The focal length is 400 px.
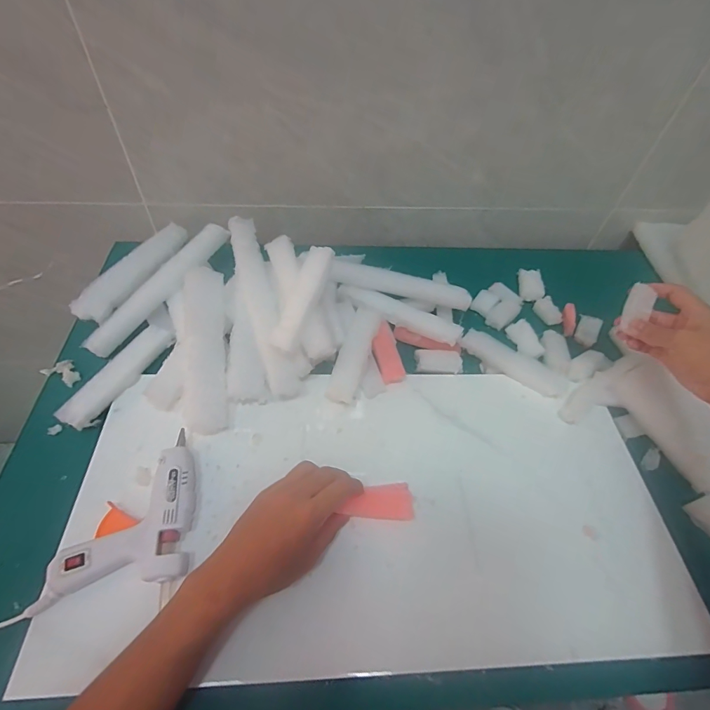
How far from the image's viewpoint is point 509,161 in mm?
624

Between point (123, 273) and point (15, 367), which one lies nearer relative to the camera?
point (123, 273)

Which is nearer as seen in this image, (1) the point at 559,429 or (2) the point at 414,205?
(1) the point at 559,429

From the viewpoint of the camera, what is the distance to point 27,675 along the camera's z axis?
312mm

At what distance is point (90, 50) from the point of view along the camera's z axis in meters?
0.470

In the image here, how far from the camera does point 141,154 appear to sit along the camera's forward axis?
0.574 metres

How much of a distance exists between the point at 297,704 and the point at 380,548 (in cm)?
13.5

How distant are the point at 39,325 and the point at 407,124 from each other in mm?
1277

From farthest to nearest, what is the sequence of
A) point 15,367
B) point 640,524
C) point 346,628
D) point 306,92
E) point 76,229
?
point 15,367
point 76,229
point 306,92
point 640,524
point 346,628

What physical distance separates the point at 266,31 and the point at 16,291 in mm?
1089

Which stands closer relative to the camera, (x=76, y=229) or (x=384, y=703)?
(x=384, y=703)

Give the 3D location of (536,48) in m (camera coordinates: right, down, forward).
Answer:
(0.233, -0.394, 0.513)

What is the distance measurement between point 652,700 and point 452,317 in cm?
104.8

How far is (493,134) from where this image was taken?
59.0 centimetres

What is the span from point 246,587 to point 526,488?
29.4 centimetres

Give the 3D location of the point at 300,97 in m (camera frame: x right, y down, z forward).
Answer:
(-0.074, -0.349, 0.542)

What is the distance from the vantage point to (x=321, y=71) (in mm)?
519

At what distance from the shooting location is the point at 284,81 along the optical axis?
1.721ft

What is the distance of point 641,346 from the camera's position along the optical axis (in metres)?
0.456

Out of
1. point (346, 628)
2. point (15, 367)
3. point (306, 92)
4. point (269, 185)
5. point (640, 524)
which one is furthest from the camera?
point (15, 367)

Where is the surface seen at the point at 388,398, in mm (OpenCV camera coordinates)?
(41, 53, 488)

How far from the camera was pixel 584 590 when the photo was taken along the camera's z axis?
37.8 centimetres

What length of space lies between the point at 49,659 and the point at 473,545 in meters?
0.373
